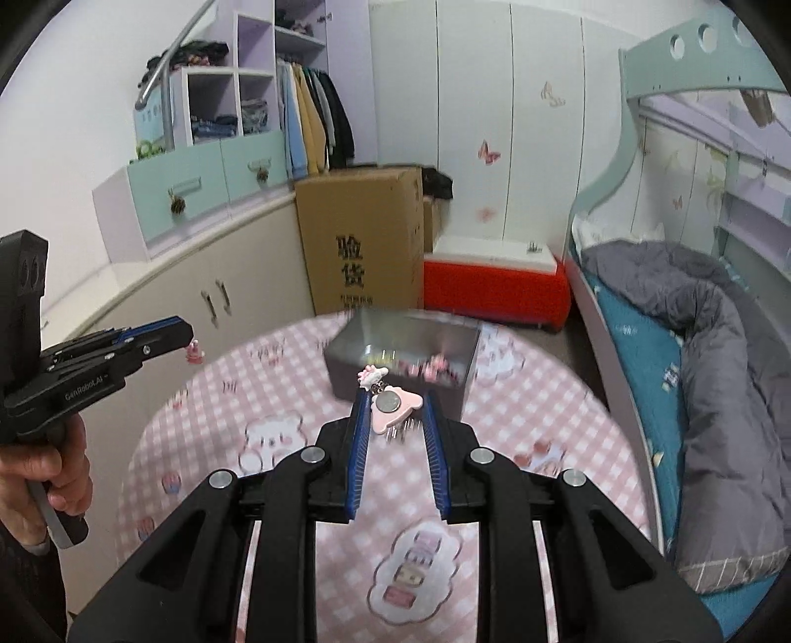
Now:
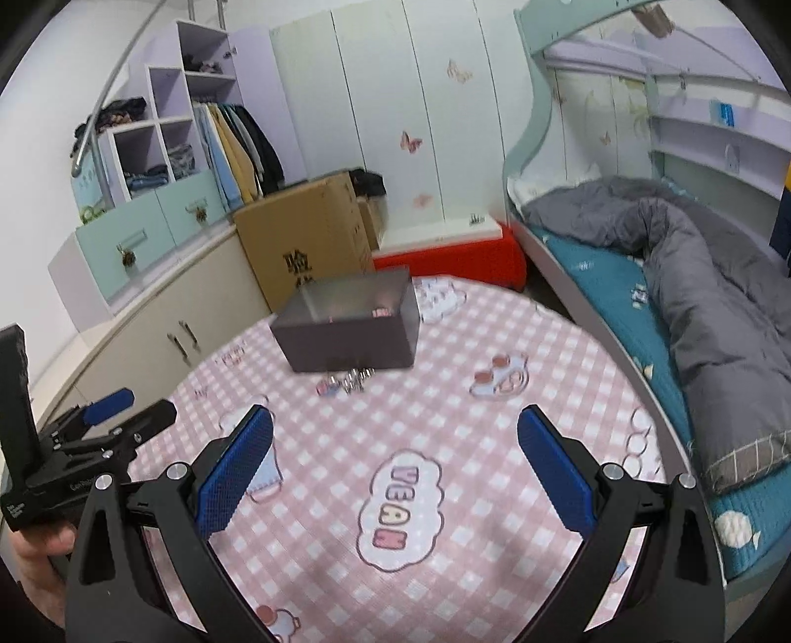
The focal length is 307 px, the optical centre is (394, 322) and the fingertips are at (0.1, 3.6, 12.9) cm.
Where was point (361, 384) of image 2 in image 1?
[403, 435]
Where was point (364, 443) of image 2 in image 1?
[395, 500]
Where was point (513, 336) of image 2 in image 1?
[559, 422]
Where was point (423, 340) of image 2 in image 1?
[473, 401]
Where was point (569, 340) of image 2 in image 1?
[607, 440]
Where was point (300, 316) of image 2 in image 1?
[353, 339]
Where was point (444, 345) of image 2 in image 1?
[493, 414]
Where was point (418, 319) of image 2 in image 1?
[472, 376]
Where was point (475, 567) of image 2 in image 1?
[466, 635]
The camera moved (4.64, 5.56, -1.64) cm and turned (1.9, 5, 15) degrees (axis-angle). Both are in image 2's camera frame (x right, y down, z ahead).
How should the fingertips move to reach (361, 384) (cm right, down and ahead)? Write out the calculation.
Same point in image 1: (403, 435)
Lens distortion: too large to triangulate
Depth: about 30.2 cm
Right of the camera: about -3.3 cm
Down from the camera: about 6.3 cm
Offset = (right, down, depth) - fingertips = (-3.3, 6.3, 30.2) - (0.1, 3.6, 12.9) = (-3.4, 2.7, 17.3) cm
Between the fingers? no
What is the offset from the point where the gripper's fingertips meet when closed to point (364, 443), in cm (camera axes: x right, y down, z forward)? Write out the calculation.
Same point in image 1: (395, 500)
Lens distortion: too large to triangulate
Depth: about 24.1 cm
Right of the camera: about -2.5 cm
Down from the camera: about 10.2 cm
Offset = (right, down, depth) - fingertips = (-2.5, 10.2, 24.1) - (0.1, 3.6, 12.9) = (-2.6, 6.6, 11.2) cm
Between the fingers? no
